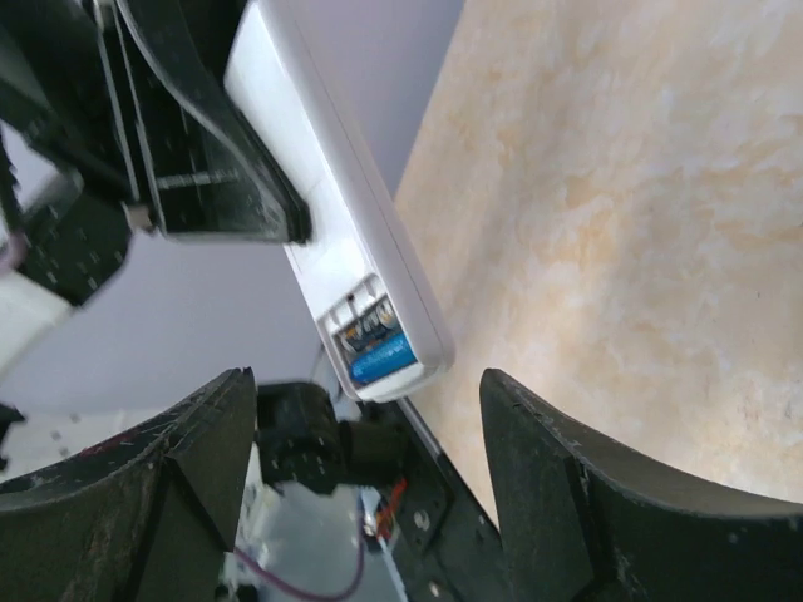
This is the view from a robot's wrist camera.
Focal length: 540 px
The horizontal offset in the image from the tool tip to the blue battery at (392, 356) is 0.008 m right.
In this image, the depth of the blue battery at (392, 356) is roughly 0.164 m.
